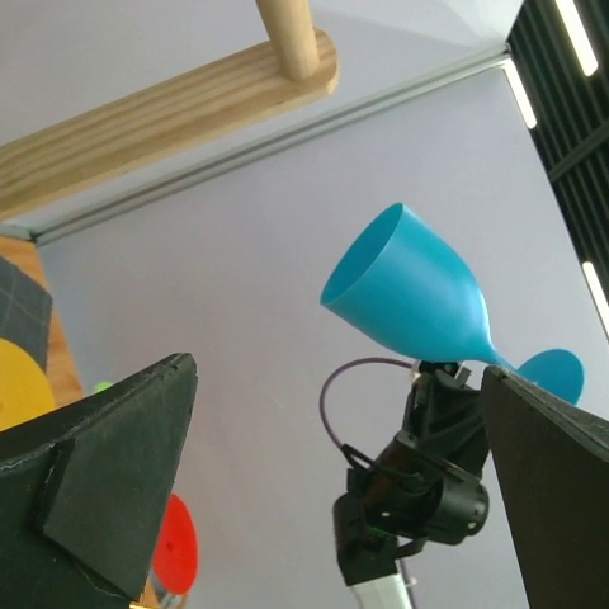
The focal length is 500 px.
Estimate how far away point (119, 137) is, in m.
0.350
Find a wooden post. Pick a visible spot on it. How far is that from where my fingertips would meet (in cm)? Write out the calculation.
Where the fingertips would meet: at (334, 370), depth ~ 14.9 cm
Wooden post: at (293, 43), depth ~ 30.1 cm
Forward = object depth - fingertip depth = 30.1 - 14.9 = 15.2 cm
Right of the fingertips ~ -2.5 cm
Down from the fingertips ~ -18.1 cm
Distance = sqrt(forward**2 + right**2 + down**2) = sqrt(15.2**2 + (-2.5)**2 + (-18.1)**2) = 23.8 cm
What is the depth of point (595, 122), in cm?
267.0
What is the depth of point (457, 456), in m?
0.403
